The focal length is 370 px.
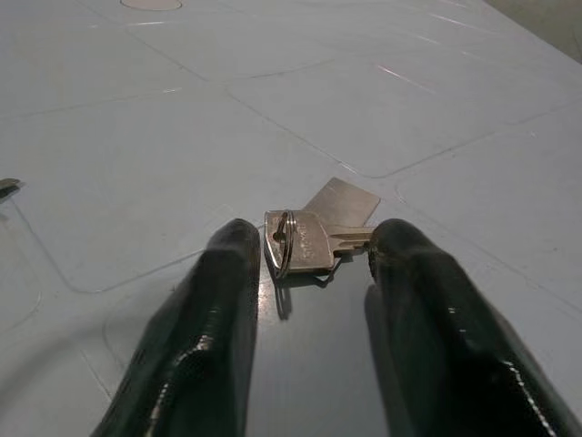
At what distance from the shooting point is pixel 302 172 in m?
0.157

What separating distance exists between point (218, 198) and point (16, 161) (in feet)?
0.260

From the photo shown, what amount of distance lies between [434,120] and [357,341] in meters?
0.156

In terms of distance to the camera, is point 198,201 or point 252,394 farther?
point 198,201

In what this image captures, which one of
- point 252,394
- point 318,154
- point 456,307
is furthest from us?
point 318,154

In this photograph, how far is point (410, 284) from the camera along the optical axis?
7.8cm

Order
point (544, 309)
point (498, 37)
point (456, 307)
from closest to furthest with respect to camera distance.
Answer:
1. point (456, 307)
2. point (544, 309)
3. point (498, 37)

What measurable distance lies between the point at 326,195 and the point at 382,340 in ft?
0.205

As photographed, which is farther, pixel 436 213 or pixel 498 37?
pixel 498 37

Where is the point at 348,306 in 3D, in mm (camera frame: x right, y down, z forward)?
(17, 27, 108)

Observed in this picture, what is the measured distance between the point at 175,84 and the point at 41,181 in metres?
0.098

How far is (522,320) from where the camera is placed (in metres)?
0.114

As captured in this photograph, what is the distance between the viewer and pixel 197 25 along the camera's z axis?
290mm

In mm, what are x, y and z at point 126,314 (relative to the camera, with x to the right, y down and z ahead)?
(-44, 27, 100)

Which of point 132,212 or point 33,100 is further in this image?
point 33,100

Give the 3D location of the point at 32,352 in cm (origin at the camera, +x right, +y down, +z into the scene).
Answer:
(-6.3, 3.3, 9.0)

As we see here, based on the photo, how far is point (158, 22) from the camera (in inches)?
11.20

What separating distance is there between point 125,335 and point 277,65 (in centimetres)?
20.3

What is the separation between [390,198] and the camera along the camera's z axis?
0.150m

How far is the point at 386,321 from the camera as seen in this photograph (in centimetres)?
10.2

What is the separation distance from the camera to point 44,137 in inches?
6.09

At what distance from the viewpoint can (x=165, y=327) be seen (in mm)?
72

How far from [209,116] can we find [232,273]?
11.9 cm
